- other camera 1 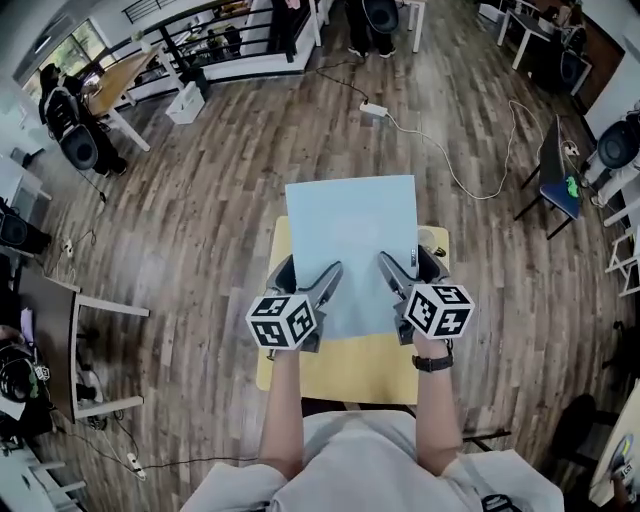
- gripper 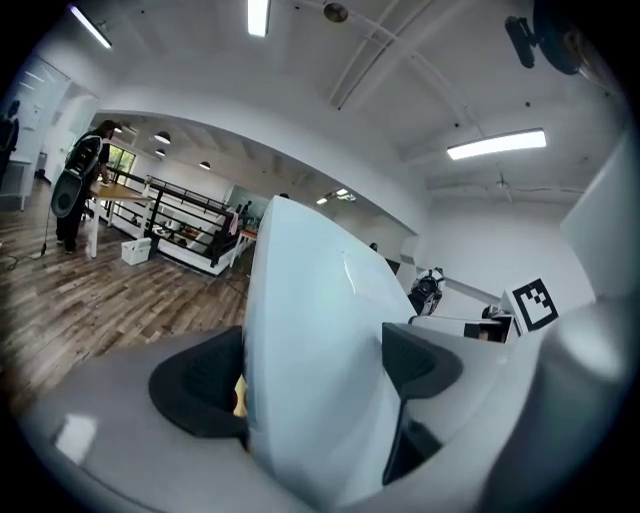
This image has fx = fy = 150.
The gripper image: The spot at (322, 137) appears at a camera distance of 2.2 m.
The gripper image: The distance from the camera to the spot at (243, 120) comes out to 1.8 m.
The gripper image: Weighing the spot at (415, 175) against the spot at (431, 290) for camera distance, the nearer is the spot at (431, 290).
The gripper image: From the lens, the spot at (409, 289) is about 3.1 m away.
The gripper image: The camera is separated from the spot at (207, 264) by 2.2 m.
